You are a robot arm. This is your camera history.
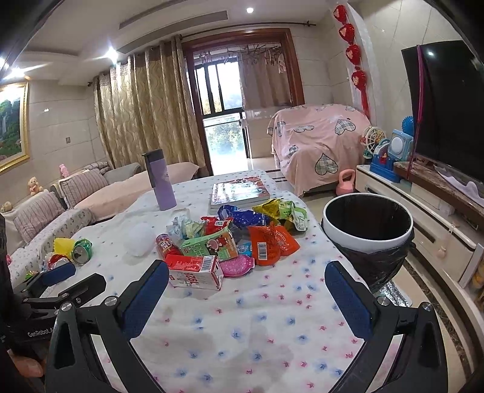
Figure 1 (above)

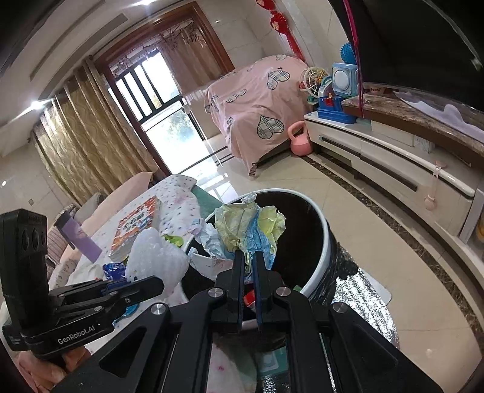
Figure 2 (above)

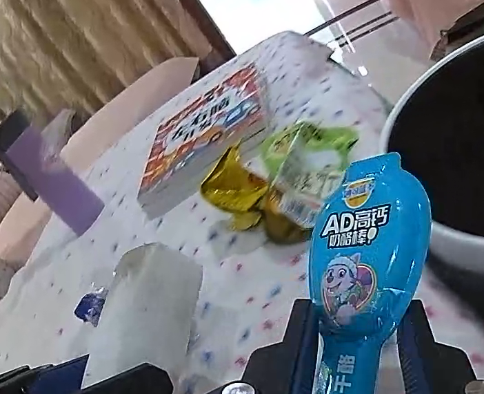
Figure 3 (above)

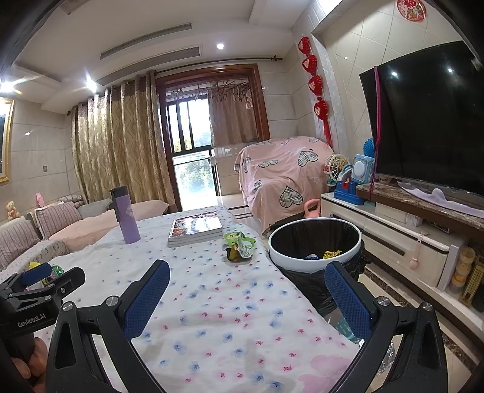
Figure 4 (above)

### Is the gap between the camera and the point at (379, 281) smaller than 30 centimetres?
No.

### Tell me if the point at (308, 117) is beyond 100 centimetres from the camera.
Yes.

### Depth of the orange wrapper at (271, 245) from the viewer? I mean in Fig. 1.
Approx. 28.7 centimetres.

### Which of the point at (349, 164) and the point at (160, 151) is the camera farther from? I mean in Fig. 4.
The point at (160, 151).

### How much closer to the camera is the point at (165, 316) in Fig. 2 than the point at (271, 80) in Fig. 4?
215.6 centimetres.

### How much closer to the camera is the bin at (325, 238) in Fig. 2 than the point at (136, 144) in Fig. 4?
192.3 centimetres.

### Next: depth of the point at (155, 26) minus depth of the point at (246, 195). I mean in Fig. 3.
Approx. 190.5 centimetres.

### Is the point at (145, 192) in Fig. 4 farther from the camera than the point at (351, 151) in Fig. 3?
Yes.

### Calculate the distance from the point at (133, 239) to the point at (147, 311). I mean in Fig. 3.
Approx. 29.4 centimetres.

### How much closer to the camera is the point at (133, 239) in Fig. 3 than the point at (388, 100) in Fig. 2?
8.6 centimetres.

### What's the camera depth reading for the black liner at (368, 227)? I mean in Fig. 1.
Approx. 40.2 centimetres.

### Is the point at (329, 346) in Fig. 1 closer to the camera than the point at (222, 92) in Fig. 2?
Yes.

